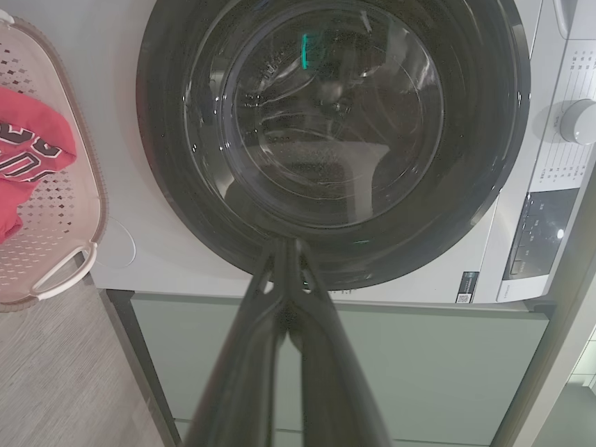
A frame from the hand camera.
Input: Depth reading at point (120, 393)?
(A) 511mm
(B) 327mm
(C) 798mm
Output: C
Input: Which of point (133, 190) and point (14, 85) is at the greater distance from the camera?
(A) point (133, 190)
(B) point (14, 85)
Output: A
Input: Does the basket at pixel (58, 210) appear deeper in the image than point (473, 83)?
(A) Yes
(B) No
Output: A
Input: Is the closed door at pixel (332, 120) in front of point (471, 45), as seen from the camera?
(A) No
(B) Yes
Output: A
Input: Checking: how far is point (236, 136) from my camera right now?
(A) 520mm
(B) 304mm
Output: A
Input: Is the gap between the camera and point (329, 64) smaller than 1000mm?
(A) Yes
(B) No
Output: A
